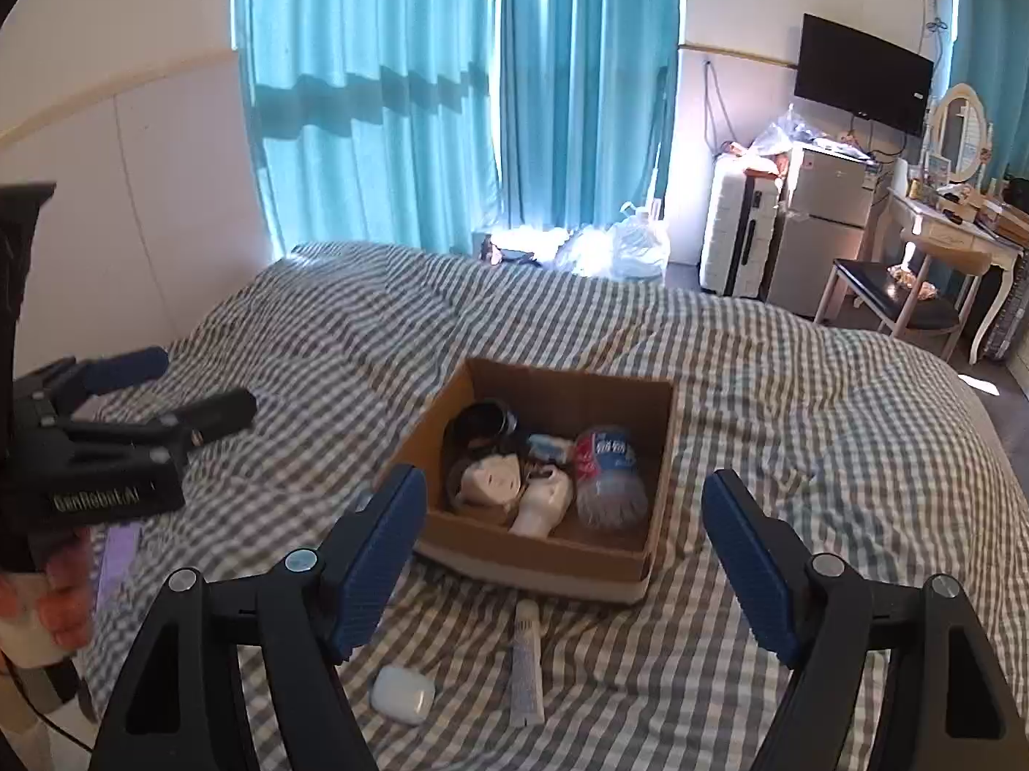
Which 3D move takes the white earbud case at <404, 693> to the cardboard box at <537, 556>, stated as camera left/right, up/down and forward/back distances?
right by 10.8 cm, then up by 12.4 cm, then forward by 3.6 cm

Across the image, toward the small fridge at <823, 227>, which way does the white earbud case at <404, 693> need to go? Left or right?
right

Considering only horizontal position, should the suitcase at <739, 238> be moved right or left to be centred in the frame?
left

